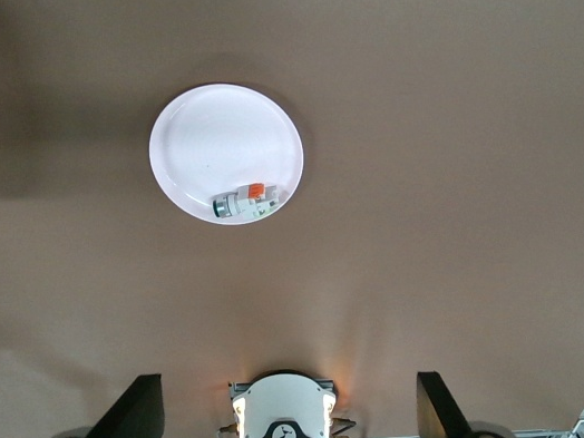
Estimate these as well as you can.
To bring the tool in line with the pale plate at (222,137), nudge it left.
Looking down the gripper's axis, the fingertips are behind the pale plate at (222,137) by 37.5 cm.
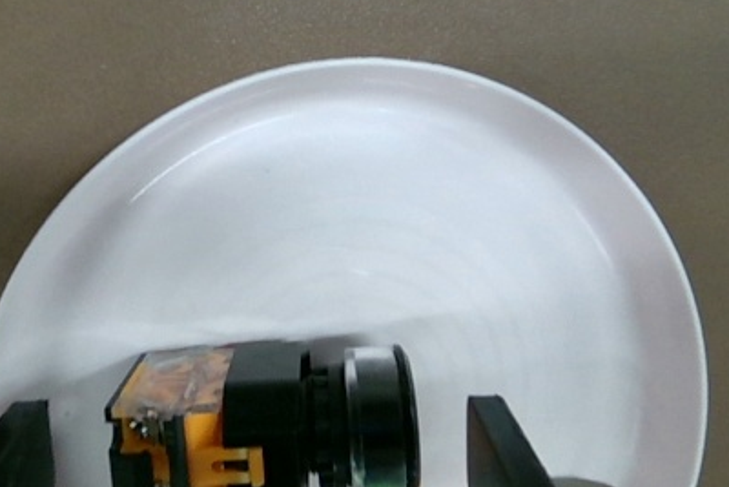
To bring the tool in line with the white plate at (367,201), nudge it right.
Looking down the gripper's axis, the fingertips are behind the white plate at (367,201) by 2.4 cm.
